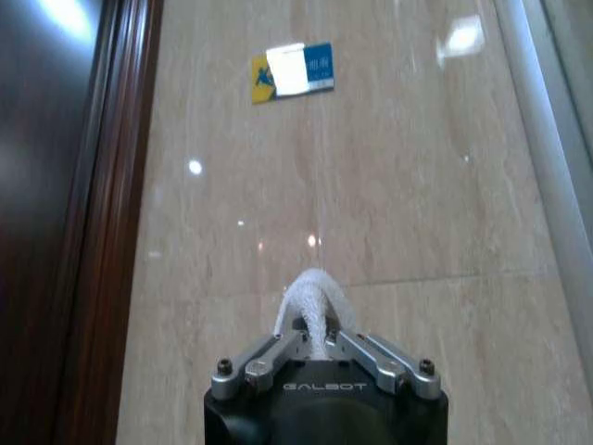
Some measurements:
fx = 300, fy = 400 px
Is the spot at (194, 46) nearer than 30 centimetres to the camera or not?
no

Which one is closer up, the spot at (309, 109) or the spot at (228, 419)? Use a full sentence.
Between the spot at (309, 109) and the spot at (228, 419), the one more in the foreground is the spot at (228, 419).

camera to the spot at (360, 66) distance pls
Measure in centimeters. Use a full sentence.
In camera coordinates, the spot at (360, 66) has a depth of 42.4 centimetres.

